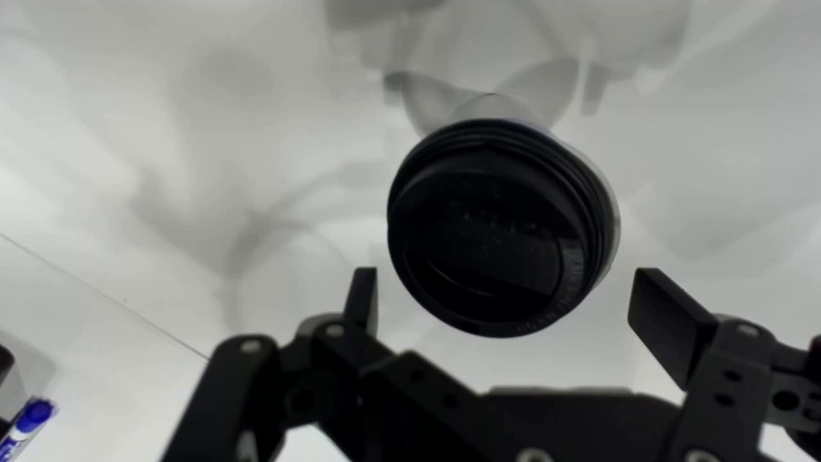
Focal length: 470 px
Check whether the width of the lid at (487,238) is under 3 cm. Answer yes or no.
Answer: no
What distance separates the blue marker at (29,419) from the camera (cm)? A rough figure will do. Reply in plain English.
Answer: From where the picture was taken, the blue marker at (29,419) is about 36 cm away.
